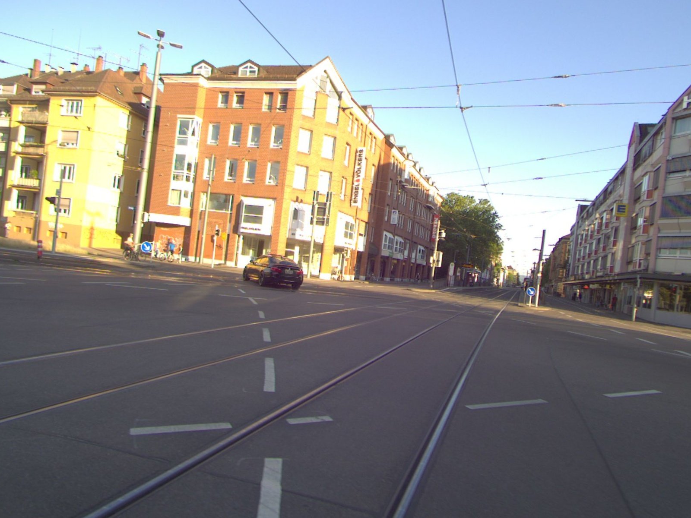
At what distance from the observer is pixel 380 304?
1816 cm

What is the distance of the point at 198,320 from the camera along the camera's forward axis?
868cm

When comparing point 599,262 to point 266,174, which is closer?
point 266,174

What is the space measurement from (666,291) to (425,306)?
114 feet

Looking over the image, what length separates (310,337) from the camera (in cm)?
849

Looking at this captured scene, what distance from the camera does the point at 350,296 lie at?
2035cm

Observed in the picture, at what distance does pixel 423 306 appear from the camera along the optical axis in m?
19.5

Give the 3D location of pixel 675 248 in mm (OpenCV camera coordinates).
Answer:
(25067, -785, 30950)

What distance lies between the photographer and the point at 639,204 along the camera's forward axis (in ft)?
125

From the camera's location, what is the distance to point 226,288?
53.5 feet

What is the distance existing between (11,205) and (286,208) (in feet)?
102

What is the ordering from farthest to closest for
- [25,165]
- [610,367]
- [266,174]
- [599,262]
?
[599,262]
[25,165]
[266,174]
[610,367]

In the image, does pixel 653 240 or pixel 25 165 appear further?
pixel 25 165

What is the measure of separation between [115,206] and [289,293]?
38149 millimetres

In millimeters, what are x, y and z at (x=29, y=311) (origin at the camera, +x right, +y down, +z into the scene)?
(-5366, 874, 7579)

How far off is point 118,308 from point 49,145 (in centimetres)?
4705

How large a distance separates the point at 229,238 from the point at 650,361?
3594 cm

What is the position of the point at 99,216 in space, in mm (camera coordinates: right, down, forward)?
(-25414, -4163, 45986)

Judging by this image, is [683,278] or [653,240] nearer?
[683,278]

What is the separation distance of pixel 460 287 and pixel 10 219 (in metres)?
50.6

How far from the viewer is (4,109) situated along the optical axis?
53.8 metres

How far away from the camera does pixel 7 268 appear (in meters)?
13.9

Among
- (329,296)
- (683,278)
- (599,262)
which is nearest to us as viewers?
(329,296)
